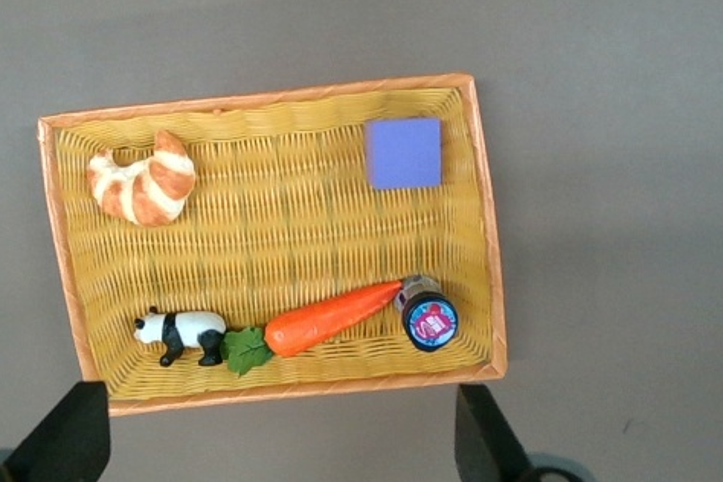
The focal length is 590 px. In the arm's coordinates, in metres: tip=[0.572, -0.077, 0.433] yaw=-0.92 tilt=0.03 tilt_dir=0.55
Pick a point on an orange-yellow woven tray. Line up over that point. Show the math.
Orange-yellow woven tray: pixel (285, 220)
Going straight down, the gripper lands at: (308, 233)
Offset right in the image ~ -0.022 m
Offset up in the image ~ 0.013 m
Image right, in the arm's axes = (cos(yaw), sin(yaw)) = (cos(-0.92), sin(-0.92)) = (0.606, -0.796)
Image up, in the arm's axes = (-sin(yaw), cos(yaw)) = (0.796, 0.606)
Move = offset right * image right + offset up * image up = -0.022 * (0.606, -0.796) + 0.013 * (0.796, 0.606) = (-0.003, 0.025) m
Goal = tip + move = (0.572, -0.077) + (-0.003, 0.025) = (0.569, -0.052) m
Length of the move = sqrt((-0.003)**2 + 0.025**2) = 0.025 m
Lined up before the move (within 0.02 m)? 0.025 >= 0.02, so no
